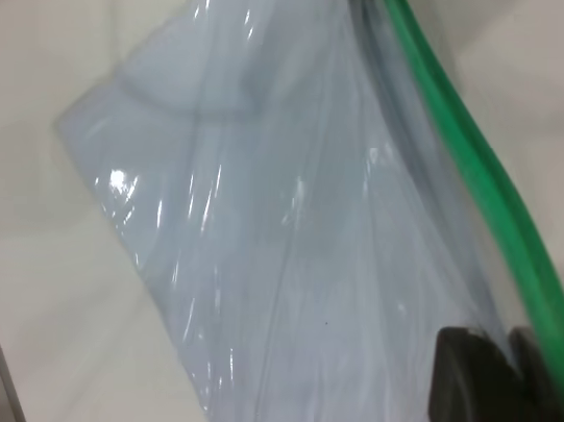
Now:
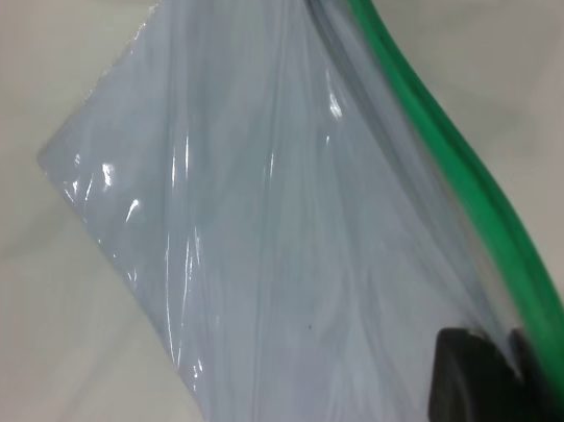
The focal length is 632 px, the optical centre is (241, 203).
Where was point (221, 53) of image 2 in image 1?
[268, 19]
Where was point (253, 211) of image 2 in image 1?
[298, 187]
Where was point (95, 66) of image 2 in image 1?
[134, 30]
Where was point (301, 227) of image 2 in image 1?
[350, 206]
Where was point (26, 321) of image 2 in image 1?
[60, 291]
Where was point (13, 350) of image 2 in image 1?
[45, 320]
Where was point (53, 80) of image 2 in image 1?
[90, 44]
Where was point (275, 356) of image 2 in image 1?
[318, 339]
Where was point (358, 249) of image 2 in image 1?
[410, 232]
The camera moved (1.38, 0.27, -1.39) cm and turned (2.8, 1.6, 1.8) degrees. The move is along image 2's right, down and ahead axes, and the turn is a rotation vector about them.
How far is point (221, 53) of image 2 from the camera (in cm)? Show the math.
Same point in image 1: (268, 19)
Lens distortion: small
Without the rotation = (268, 19) rotated by (-2.8, -1.6, -1.8) degrees = (245, 52)
Disparity in x = 245 - 221 = 24 px
Pixels from centre = 245 - 241 = 4 px
Depth = (focal length * move right - pixels from centre * move ahead) / disparity = (632 * 1.38 - 4 * (-1.39)) / 24 = (872.16 - (-5.56)) / 24 = 877.72 / 24 = 36.6 cm
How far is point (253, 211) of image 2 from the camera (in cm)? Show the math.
Same point in image 1: (298, 187)
Lens distortion: small
Without the rotation = (298, 187) rotated by (-2.8, -1.6, -1.8) degrees = (280, 216)
Disparity in x = 280 - 253 = 27 px
Pixels from centre = 280 - 241 = 39 px
Depth = (focal length * move right - pixels from centre * move ahead) / disparity = (632 * 1.38 - 39 * (-1.39)) / 27 = (872.16 - (-54.21)) / 27 = 926.37 / 27 = 34.3 cm
